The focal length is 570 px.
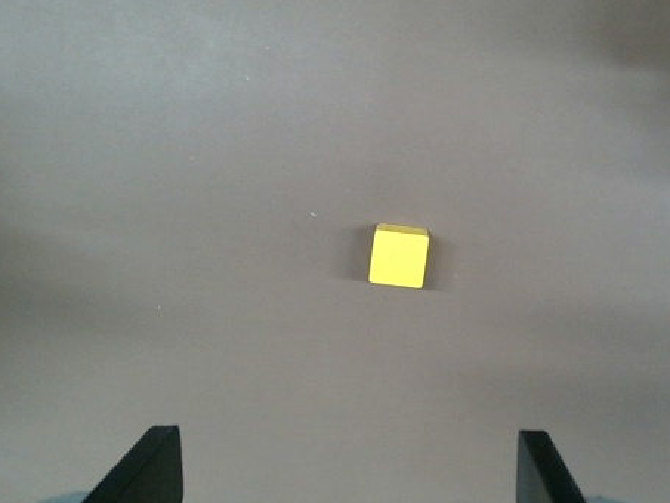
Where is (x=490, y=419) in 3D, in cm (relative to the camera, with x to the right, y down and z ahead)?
(16.2, 17.5, 58.6)

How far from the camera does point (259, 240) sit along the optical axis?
0.587 meters

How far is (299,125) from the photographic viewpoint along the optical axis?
562 millimetres

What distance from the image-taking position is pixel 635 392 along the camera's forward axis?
1.841 ft

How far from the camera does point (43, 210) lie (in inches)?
24.08

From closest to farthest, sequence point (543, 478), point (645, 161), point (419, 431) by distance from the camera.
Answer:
1. point (543, 478)
2. point (645, 161)
3. point (419, 431)

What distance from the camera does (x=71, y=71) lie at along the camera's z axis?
58.3 cm

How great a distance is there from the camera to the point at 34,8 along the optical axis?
57.7 centimetres

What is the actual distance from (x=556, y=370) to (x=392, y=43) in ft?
1.196

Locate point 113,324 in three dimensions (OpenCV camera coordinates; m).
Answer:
(-0.229, 0.076, 0.623)

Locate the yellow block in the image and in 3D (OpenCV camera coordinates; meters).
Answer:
[398,258], at (0.058, 0.006, 0.519)

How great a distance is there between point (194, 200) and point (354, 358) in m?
0.228

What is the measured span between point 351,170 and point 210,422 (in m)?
0.306

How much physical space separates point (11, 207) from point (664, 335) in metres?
0.678

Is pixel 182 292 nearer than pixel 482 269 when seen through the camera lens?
No

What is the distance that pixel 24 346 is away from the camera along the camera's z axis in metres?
0.640

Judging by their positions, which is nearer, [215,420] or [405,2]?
[405,2]

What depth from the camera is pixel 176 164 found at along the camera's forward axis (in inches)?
23.03
